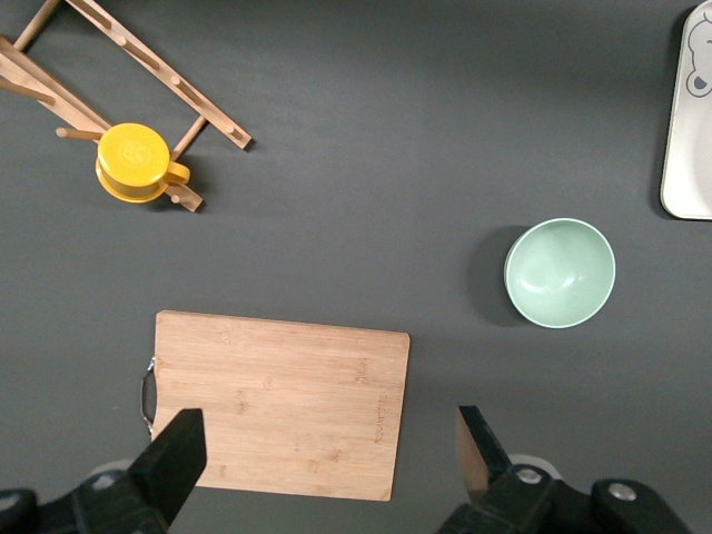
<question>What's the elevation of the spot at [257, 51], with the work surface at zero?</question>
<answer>Its height is 0.000m.</answer>
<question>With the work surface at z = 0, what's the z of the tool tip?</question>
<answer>The tips are 0.409m up.</answer>
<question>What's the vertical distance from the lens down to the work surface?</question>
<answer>It's 0.564m up.</answer>
